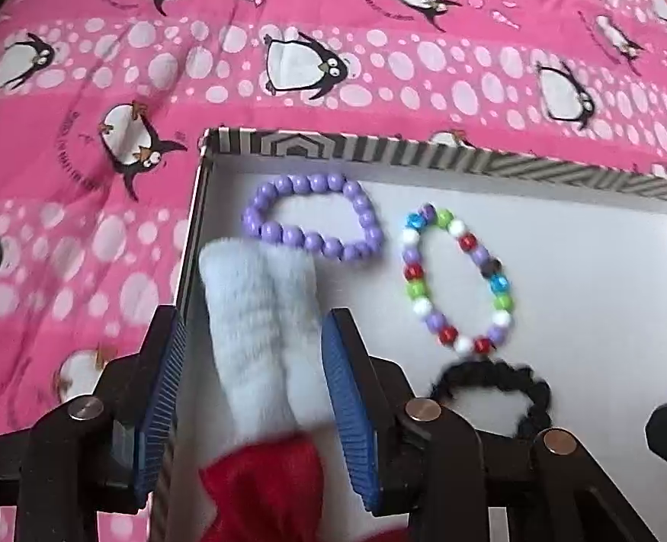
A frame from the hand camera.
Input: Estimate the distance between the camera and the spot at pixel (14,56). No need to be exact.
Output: Roughly 23cm.
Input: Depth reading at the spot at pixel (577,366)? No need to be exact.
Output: Roughly 23cm.
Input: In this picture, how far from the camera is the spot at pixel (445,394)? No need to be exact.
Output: Roughly 20cm.
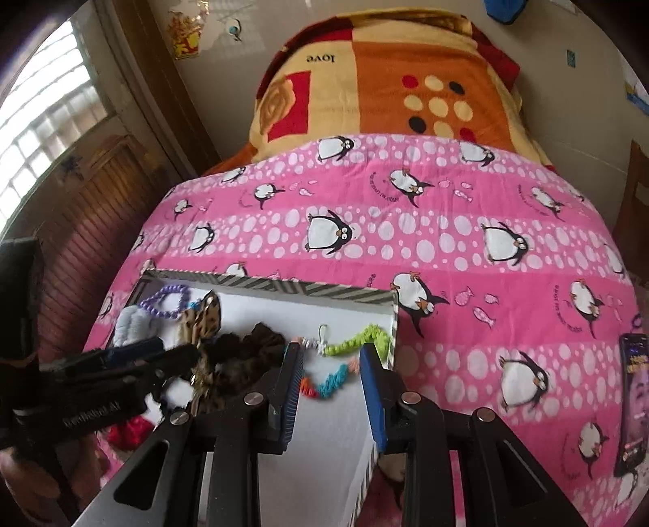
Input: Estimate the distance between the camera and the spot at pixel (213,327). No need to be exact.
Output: Roughly 19cm.
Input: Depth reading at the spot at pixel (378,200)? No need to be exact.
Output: Roughly 27cm.
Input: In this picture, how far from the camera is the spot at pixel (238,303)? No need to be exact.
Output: Roughly 25cm.
